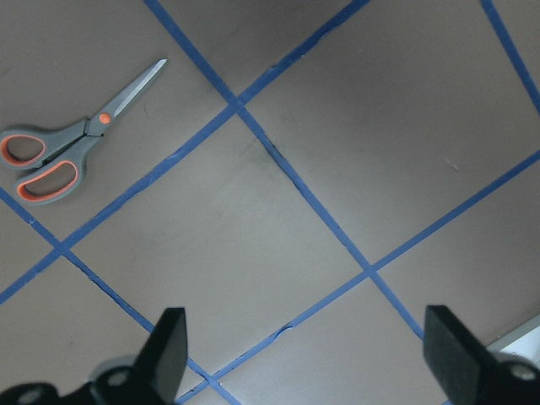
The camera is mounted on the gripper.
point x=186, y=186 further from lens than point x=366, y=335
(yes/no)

No

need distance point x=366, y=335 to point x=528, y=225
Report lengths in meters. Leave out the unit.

0.221

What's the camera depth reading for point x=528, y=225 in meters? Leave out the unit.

0.436

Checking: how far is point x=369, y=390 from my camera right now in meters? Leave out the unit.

0.486

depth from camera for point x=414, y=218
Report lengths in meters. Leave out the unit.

0.423

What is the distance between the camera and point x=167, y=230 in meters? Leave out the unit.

0.407

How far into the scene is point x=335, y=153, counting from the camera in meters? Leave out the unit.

0.395

